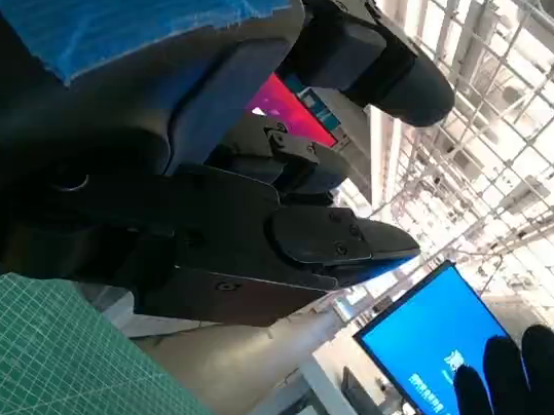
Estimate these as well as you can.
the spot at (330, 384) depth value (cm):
99
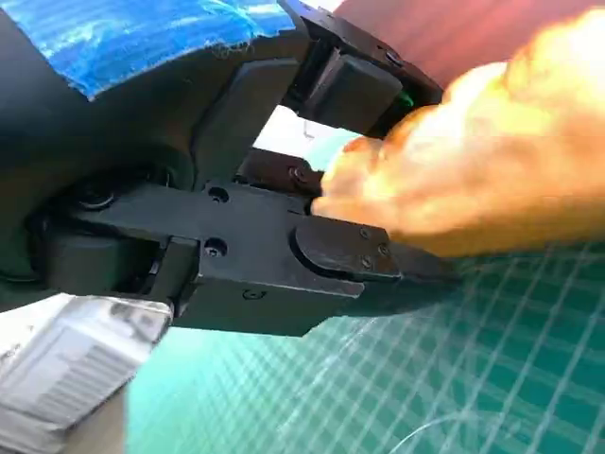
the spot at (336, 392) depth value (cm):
15
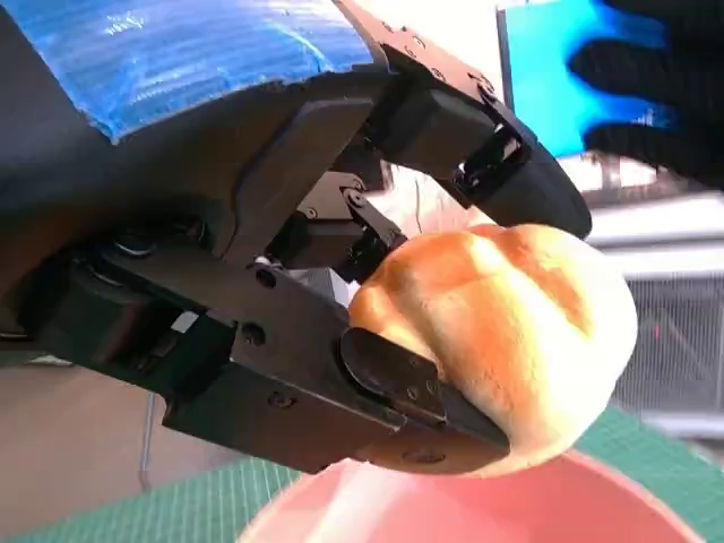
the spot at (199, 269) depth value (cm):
7
